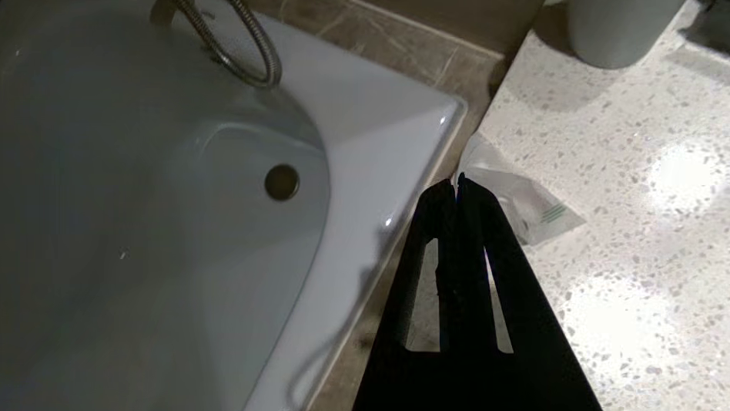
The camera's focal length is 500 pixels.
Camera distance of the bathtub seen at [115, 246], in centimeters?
It's roughly 114.4 centimeters from the lens.
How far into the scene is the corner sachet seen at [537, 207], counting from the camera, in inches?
11.7 inches from the camera.
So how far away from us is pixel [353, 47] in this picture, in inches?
Close to 27.2 inches.
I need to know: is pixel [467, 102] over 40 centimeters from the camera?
yes
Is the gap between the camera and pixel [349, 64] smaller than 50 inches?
yes
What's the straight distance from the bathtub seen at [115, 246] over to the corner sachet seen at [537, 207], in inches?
approx 42.2 inches
